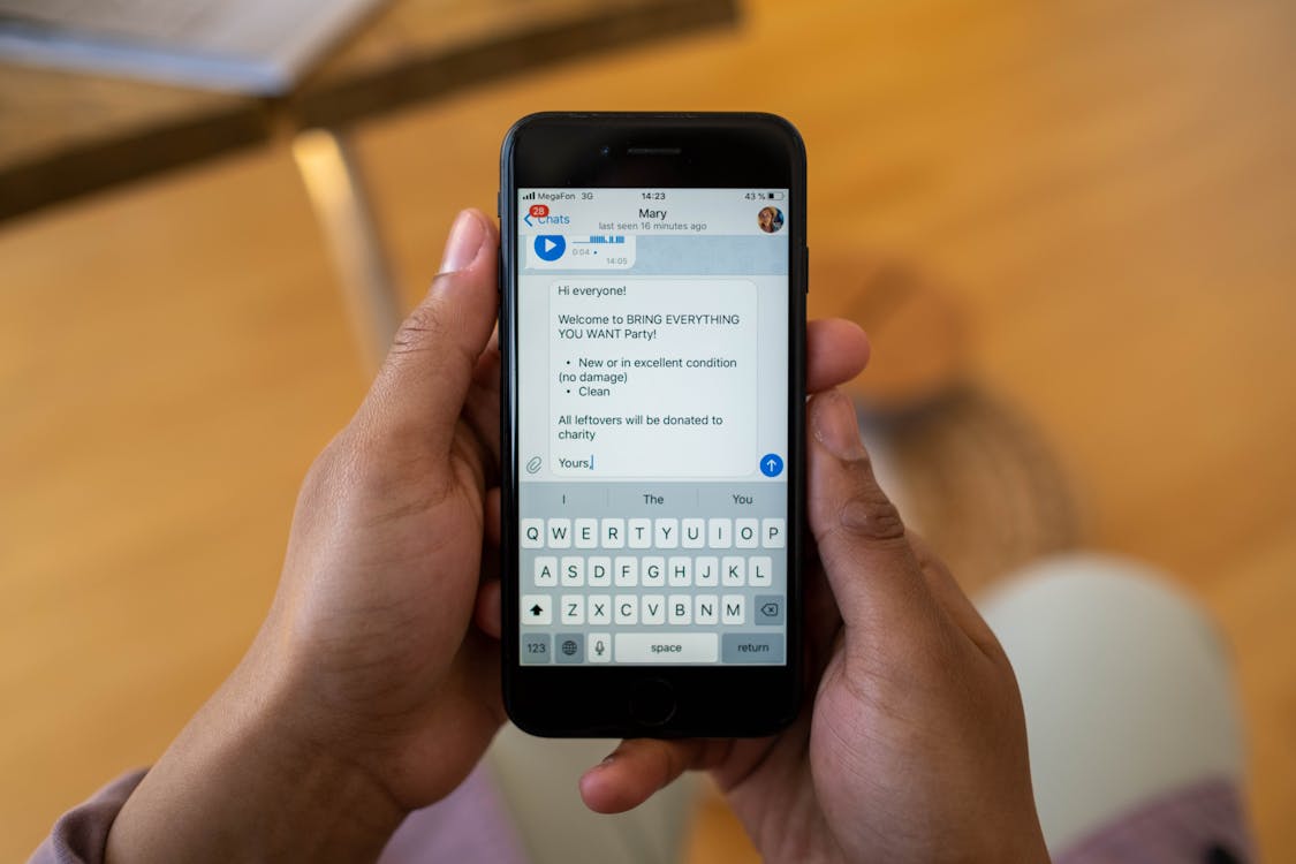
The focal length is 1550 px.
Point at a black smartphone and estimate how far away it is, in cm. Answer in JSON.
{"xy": [654, 424], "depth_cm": 34.5}
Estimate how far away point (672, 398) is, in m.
0.345
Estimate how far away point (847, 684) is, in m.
0.330
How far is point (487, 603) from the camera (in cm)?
35.1
